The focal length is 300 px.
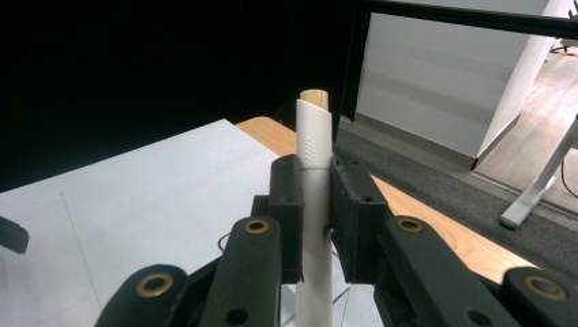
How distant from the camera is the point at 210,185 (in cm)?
43.4

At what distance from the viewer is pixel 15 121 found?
0.676 meters

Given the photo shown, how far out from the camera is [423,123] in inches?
63.19

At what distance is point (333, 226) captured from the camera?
93mm

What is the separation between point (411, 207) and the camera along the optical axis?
1.397ft

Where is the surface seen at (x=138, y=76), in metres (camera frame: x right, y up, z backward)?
(-0.426, 0.245, -0.838)

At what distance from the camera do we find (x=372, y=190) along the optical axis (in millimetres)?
79

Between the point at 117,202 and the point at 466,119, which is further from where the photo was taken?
the point at 466,119

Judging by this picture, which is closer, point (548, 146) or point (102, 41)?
point (102, 41)

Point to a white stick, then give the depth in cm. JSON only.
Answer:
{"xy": [314, 205], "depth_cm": 9.3}

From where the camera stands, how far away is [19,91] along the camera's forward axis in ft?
2.164

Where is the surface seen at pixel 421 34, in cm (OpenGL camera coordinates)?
(64.1, 61.6, -141.4)

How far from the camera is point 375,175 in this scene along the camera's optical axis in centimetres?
150.0

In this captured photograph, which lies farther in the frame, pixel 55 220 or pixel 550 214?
pixel 550 214

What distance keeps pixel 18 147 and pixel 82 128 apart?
5.40 inches

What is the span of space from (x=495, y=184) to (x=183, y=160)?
59.23 inches

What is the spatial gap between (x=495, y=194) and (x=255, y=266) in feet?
5.368

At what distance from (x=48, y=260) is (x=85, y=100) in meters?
0.572
